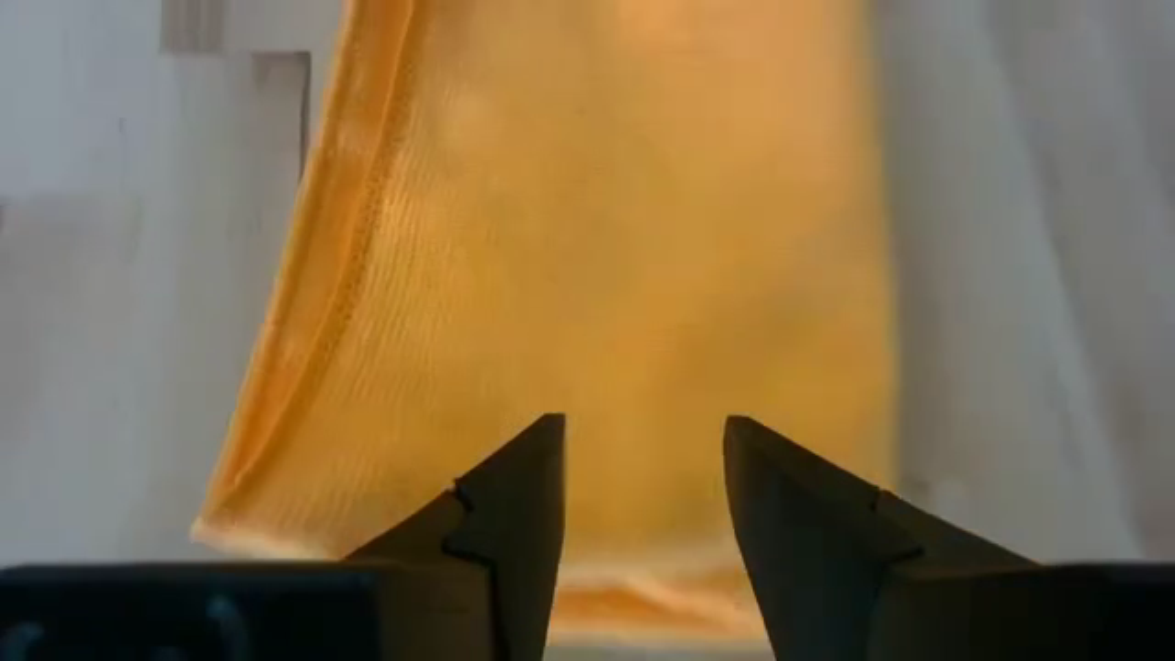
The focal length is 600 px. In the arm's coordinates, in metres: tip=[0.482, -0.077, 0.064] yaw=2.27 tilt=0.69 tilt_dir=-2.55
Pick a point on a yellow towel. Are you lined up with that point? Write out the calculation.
Yellow towel: pixel (584, 248)
Where the gripper would land if lowered straight down: (618, 469)
Gap right in the picture ≈ -0.009 m
Gap up in the picture ≈ 0.059 m
Picture right, in the arm's axes = (cos(yaw), sin(yaw)) = (cos(2.27), sin(2.27)) = (-0.644, 0.765)
Picture up, in the arm's axes = (-sin(yaw), cos(yaw)) = (-0.765, -0.644)
Move = gap right · picture right + gap up · picture up = -0.009 · (-0.644, 0.765) + 0.059 · (-0.765, -0.644) = (-0.039, -0.045) m
New position = tip + move = (0.482, -0.077) + (-0.039, -0.045) = (0.443, -0.122) m
Distance to move = √((-0.039)² + (-0.045)²) = 0.060 m
Lined up (within 0.02 m)? 0.060 ≥ 0.02, so no
